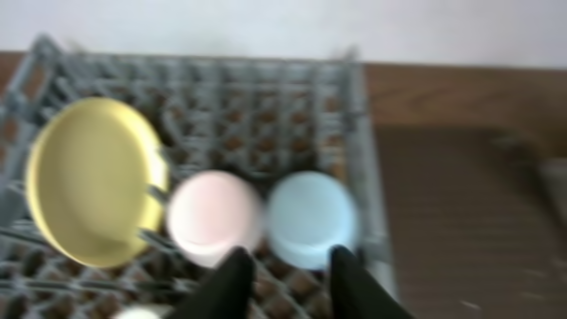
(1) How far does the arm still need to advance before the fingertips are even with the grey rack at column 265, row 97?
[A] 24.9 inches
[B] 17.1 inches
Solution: B
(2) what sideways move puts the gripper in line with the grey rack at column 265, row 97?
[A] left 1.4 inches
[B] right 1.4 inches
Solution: A
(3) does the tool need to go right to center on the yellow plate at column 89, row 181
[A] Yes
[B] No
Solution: B
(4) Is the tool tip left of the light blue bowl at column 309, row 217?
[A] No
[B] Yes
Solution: B
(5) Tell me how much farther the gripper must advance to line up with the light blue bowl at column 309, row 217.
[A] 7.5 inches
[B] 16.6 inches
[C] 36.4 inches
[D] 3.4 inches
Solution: A
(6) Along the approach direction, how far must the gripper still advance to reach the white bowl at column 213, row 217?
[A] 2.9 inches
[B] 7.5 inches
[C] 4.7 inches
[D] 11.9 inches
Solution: B
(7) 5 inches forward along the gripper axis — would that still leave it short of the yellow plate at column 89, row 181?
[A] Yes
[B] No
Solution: A
